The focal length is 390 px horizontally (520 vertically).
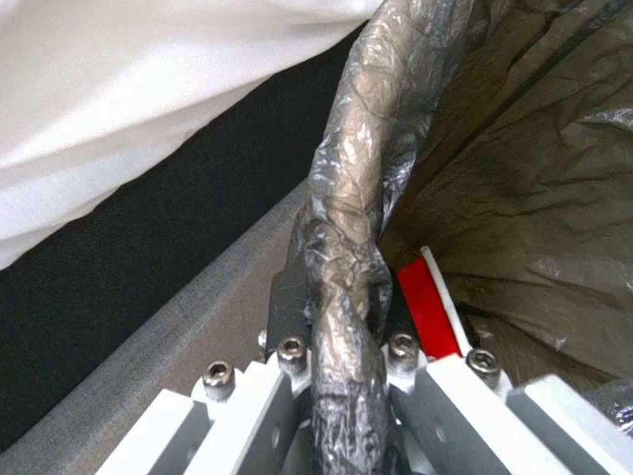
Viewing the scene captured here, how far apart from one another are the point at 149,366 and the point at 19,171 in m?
0.182

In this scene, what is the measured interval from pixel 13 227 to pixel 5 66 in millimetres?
73

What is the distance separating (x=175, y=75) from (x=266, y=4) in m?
0.076

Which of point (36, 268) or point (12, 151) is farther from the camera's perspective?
point (36, 268)

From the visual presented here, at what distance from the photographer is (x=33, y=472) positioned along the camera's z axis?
11.63 inches

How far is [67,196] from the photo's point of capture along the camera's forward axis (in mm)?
234

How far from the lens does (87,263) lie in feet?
0.914

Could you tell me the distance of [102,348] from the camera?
1.068 feet

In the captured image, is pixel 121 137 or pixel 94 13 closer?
pixel 94 13

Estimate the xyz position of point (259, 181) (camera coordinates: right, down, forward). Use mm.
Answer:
(-58, -43, 388)

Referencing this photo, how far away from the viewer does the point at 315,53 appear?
0.336 meters

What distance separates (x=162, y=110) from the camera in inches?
9.98

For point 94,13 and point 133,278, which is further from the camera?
point 133,278

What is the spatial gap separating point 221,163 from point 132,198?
0.272 feet

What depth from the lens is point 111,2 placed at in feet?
0.660

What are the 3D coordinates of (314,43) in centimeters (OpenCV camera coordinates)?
(-0.2, -12.5, 32.9)

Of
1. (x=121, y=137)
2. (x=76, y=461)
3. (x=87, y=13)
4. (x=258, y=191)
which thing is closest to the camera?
(x=87, y=13)

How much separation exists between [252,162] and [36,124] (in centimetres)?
19.0

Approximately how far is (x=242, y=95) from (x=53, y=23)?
144 millimetres

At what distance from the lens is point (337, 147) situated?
0.382 feet

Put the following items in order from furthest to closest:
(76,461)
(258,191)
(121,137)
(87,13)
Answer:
(258,191)
(76,461)
(121,137)
(87,13)

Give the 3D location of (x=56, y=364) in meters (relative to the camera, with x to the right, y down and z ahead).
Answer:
(-0.208, 0.076, 0.296)

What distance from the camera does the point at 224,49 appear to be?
10.66 inches
